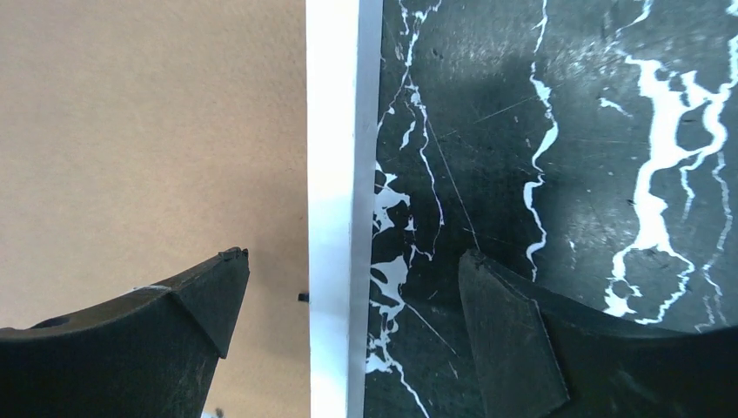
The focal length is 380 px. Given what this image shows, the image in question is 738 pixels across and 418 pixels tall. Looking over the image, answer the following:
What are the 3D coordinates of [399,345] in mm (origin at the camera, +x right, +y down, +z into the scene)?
(14, 62, 178)

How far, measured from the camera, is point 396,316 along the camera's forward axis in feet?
0.569

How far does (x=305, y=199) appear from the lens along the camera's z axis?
0.157 meters

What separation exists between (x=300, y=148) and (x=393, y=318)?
8.7 centimetres

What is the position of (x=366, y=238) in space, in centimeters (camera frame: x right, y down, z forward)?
(-0.1, 1.1, 15.9)

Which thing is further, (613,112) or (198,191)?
(198,191)

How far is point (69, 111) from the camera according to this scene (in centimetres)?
18.3

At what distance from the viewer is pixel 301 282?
0.554 ft

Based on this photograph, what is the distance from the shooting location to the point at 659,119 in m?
0.119

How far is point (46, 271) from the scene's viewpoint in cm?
22.4

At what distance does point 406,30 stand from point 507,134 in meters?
0.052

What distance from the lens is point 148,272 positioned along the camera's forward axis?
7.75 inches

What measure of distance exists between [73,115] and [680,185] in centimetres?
25.7

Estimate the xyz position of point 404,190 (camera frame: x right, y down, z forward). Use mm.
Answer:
(14, -9, 154)

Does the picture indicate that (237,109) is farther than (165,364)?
Yes

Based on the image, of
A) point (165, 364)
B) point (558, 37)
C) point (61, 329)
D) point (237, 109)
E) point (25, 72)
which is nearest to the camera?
point (61, 329)

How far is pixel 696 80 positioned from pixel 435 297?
0.380 ft

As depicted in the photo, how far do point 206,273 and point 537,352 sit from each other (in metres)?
0.091

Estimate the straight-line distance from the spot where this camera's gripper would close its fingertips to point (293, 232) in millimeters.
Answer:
30

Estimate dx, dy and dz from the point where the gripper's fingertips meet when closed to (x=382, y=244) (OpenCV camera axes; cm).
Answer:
(1.3, -0.4, 1.6)

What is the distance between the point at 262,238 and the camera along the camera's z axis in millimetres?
168

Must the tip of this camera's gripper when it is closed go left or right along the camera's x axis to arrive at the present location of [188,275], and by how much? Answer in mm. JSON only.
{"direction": "left", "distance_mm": 45}

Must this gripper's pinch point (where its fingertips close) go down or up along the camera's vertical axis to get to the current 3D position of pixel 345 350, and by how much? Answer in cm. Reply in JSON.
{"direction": "down", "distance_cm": 4.1}

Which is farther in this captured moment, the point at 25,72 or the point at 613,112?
the point at 25,72

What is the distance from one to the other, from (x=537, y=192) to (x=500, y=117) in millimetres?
30

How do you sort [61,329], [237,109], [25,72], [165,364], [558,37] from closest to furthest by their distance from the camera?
1. [61,329]
2. [165,364]
3. [558,37]
4. [237,109]
5. [25,72]

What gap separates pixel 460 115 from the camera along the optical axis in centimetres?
13.8
